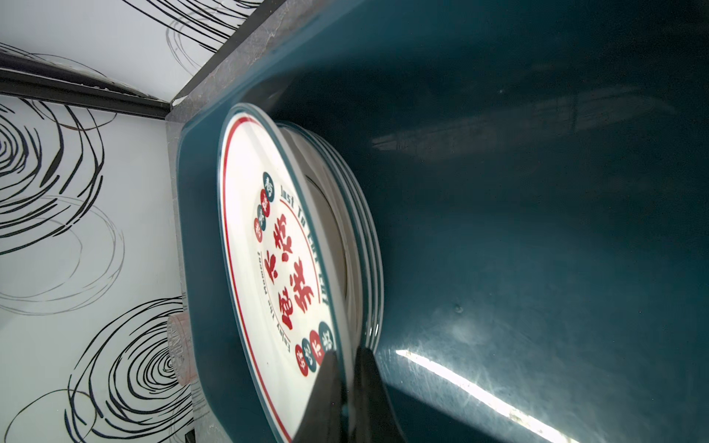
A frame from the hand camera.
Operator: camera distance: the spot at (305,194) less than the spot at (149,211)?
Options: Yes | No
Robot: Yes
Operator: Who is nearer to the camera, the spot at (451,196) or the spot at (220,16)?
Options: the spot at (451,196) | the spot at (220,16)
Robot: the spot at (451,196)
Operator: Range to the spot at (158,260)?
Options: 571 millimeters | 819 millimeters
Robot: 571 millimeters
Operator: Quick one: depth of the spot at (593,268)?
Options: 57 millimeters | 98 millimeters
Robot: 98 millimeters
